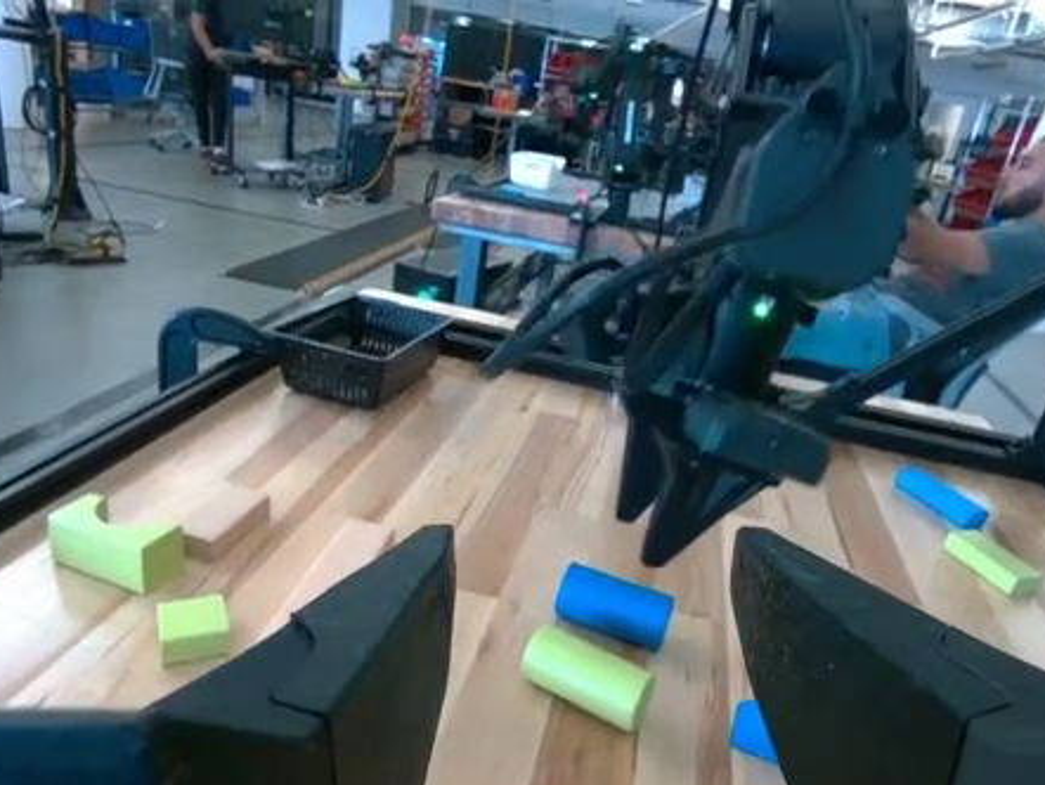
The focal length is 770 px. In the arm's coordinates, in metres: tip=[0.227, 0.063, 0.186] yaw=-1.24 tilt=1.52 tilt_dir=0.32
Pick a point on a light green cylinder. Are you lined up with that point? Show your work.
Light green cylinder: at (587, 675)
Where the gripper would land if it went straight down: below the picture
Offset right in the picture ≈ 0.041 m
Offset up in the picture ≈ 0.199 m
Picture right, in the arm's axes = (cos(yaw), sin(yaw)) = (cos(-1.24), sin(-1.24)) = (0.325, -0.946)
Picture up, in the arm's axes = (-sin(yaw), cos(yaw)) = (0.946, 0.325)
Move = offset right × picture right + offset up × picture up = 0.041 × (0.325, -0.946) + 0.199 × (0.946, 0.325) = (0.202, 0.026) m
New position = tip + move = (0.227, 0.063) + (0.202, 0.026) = (0.429, 0.089) m
Length of the move = √(0.202² + 0.026²) = 0.204 m
Lined up (within 0.02 m)? 0.204 ≥ 0.02, so no
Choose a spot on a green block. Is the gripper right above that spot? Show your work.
Green block: at (131, 556)
Where the gripper would land if it went straight down: below the picture
Offset right in the picture ≈ -0.195 m
Offset up in the picture ≈ 0.241 m
Picture right, in the arm's axes = (cos(yaw), sin(yaw)) = (cos(-1.24), sin(-1.24)) = (0.325, -0.946)
Picture up, in the arm's axes = (-sin(yaw), cos(yaw)) = (0.946, 0.325)
Move = offset right × picture right + offset up × picture up = -0.195 × (0.325, -0.946) + 0.241 × (0.946, 0.325) = (0.165, 0.263) m
New position = tip + move = (0.227, 0.063) + (0.165, 0.263) = (0.392, 0.326) m
Length of the move = √(0.165² + 0.263²) = 0.310 m
Lined up (within 0.02 m)? 0.310 ≥ 0.02, so no
